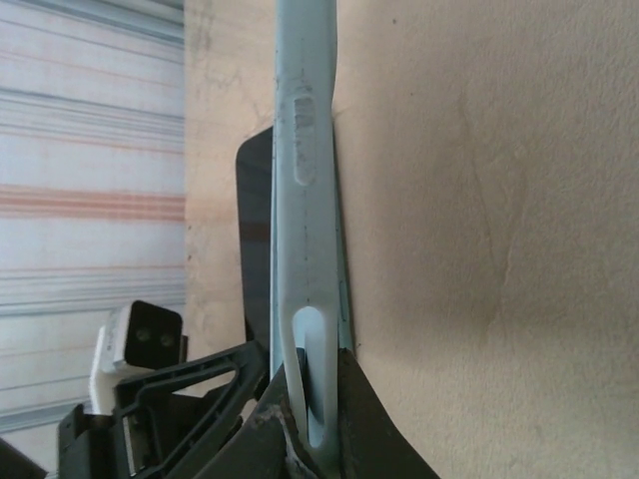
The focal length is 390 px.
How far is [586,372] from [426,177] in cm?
7.7

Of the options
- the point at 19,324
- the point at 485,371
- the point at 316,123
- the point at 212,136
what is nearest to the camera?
the point at 316,123

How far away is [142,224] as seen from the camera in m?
0.472

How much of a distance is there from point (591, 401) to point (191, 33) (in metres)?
0.467

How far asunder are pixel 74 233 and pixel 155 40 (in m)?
0.257

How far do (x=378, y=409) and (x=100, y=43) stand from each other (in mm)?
536

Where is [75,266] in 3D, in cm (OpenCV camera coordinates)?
(-26.8, 3.3, 43.3)

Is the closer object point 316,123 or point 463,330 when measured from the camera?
point 316,123

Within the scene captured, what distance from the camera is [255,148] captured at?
0.835 feet

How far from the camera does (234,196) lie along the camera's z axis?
306mm

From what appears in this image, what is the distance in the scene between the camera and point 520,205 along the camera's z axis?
11.2cm

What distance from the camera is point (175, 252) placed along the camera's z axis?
0.491 m

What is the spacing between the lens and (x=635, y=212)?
9.0 cm

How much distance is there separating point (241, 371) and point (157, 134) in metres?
0.384

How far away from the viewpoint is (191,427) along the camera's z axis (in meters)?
0.199

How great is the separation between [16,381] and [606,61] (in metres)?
0.524

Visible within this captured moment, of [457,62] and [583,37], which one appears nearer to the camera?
[583,37]

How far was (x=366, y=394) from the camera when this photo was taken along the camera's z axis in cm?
7.2

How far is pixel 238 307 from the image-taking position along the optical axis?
0.977 ft

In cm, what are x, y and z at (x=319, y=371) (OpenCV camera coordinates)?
(0.0, 2.5, 7.2)

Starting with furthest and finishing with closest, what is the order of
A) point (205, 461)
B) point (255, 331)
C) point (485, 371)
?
point (255, 331)
point (205, 461)
point (485, 371)

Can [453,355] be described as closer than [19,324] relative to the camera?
Yes

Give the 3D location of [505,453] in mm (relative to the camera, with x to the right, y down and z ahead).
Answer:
(56, 64, 115)
